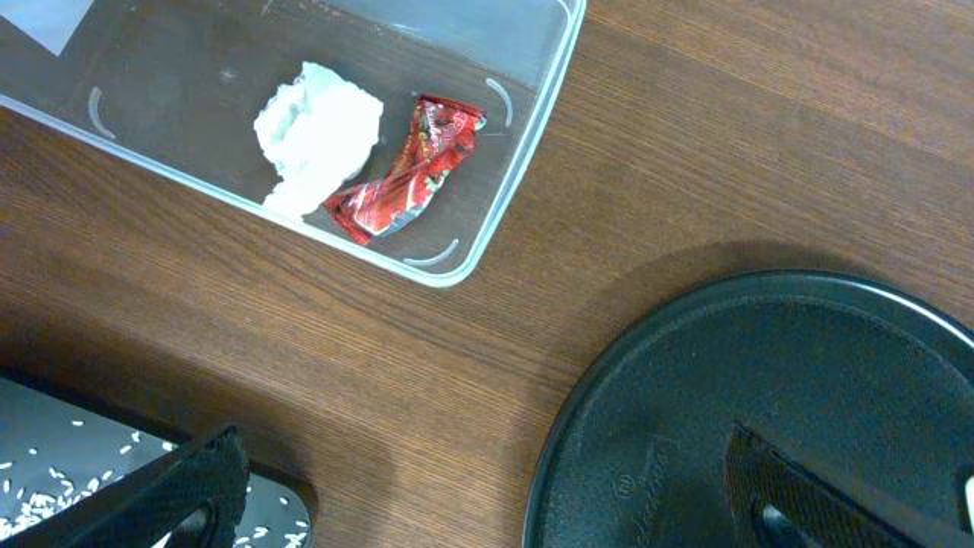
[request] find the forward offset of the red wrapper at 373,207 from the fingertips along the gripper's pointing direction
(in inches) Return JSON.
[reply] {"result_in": 8.4}
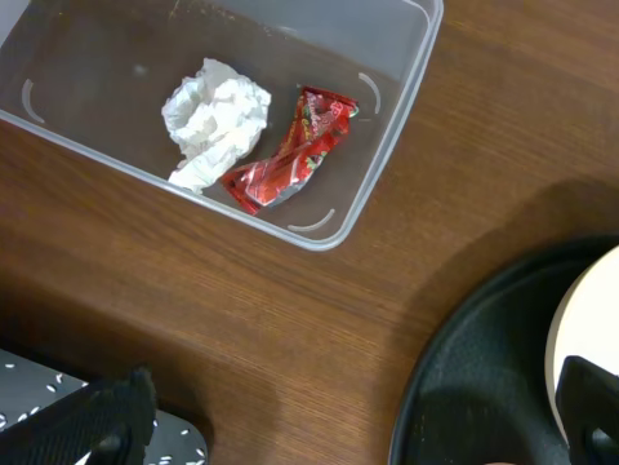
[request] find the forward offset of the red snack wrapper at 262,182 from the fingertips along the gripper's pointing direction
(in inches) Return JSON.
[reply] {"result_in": 8.4}
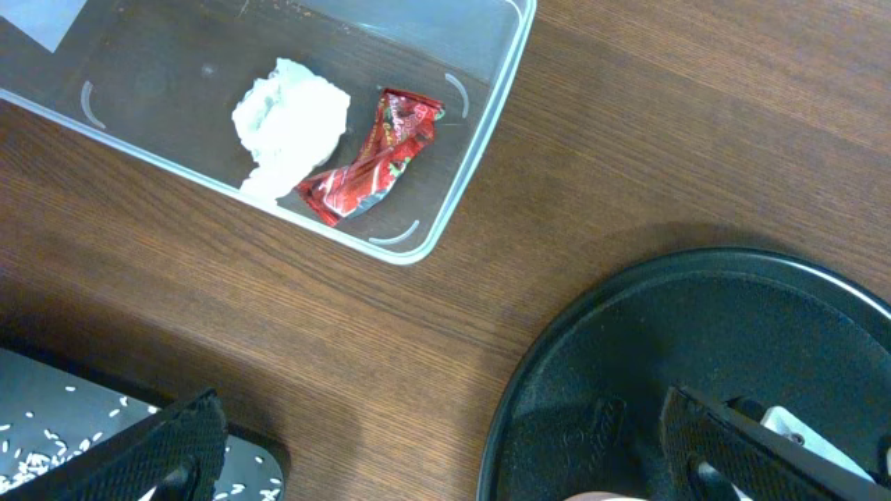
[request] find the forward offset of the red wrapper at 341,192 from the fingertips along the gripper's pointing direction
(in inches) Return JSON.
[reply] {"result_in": 8.4}
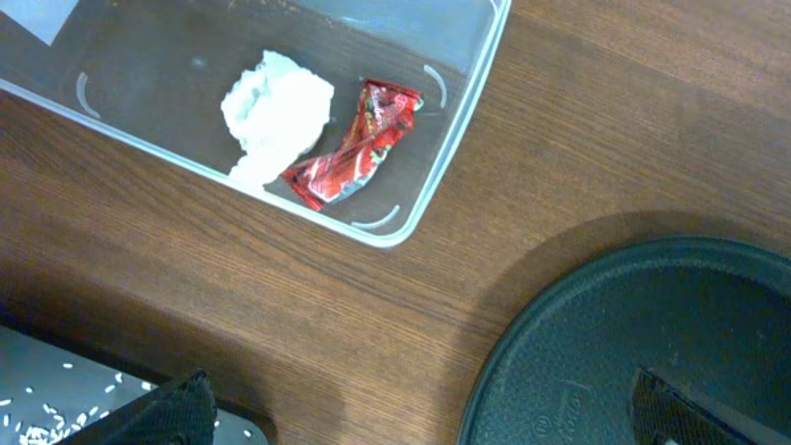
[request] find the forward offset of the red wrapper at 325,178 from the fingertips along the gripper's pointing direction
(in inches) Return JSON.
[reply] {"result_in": 8.4}
